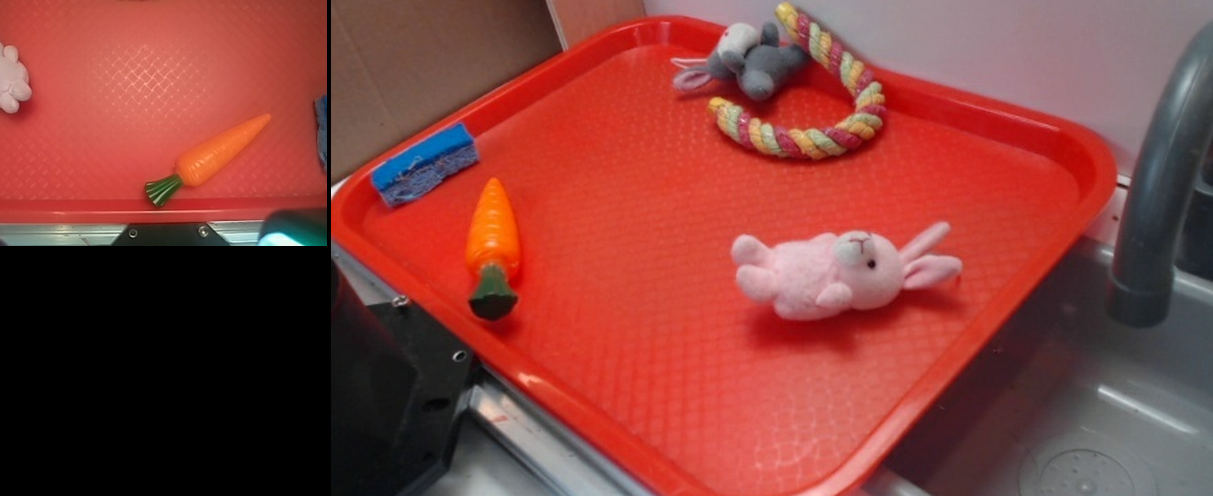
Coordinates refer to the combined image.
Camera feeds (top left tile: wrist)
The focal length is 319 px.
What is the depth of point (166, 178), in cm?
26.2
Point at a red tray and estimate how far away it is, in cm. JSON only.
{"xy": [130, 81], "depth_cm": 28.0}
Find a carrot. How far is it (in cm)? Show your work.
Pixel: (209, 161)
Edge pixels: (149, 198), (271, 117)
Size in pixels = sqrt((271 - 149)**2 + (198 - 117)**2) = 146 px
Physical size ~ 12.8 cm
Depth = focal length * physical size / size in pixels = 319 * 12.8 / 146 = 28.0 cm
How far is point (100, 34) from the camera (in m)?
0.280
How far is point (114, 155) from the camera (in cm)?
27.6
